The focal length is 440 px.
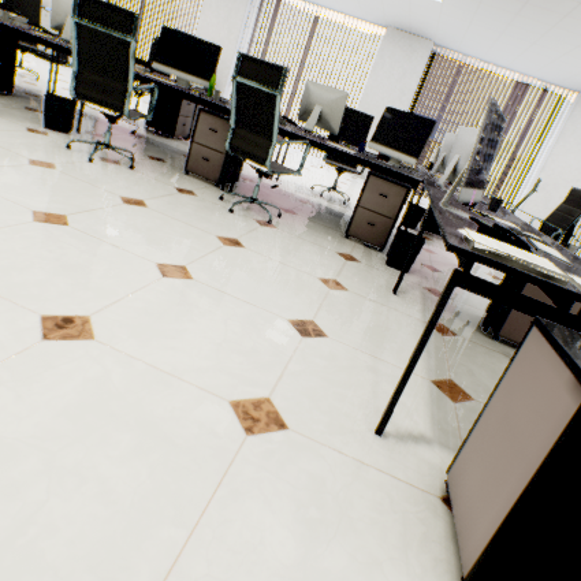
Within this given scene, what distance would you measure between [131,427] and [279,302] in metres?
1.18

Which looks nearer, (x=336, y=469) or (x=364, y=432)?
(x=336, y=469)

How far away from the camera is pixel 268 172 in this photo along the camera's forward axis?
3585 millimetres

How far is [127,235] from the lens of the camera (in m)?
2.50

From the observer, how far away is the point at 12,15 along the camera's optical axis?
15.4 feet

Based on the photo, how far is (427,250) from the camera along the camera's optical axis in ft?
15.8

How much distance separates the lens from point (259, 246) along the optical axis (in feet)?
10.1

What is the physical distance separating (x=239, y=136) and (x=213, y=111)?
0.98 meters

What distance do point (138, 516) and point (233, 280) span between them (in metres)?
1.47

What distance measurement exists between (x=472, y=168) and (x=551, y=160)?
27.1 ft

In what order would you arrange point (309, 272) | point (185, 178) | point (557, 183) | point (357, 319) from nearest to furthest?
point (357, 319) → point (309, 272) → point (185, 178) → point (557, 183)

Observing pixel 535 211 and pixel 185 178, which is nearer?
pixel 185 178

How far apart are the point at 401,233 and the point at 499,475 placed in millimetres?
2890

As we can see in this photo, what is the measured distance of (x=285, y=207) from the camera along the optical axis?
447 cm

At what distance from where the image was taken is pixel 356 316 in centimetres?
252

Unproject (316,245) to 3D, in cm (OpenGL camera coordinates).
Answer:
(22, 38, -357)

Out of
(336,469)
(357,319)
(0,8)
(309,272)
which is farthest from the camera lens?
(0,8)

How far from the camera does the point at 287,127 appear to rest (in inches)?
164

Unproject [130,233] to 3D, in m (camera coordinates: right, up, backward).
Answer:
(-0.92, 0.34, -2.55)

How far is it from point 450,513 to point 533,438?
1.59 feet

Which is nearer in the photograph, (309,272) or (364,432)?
(364,432)

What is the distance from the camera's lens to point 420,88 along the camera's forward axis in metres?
9.54

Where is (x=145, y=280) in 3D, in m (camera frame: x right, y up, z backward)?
(-0.68, 0.05, -2.09)
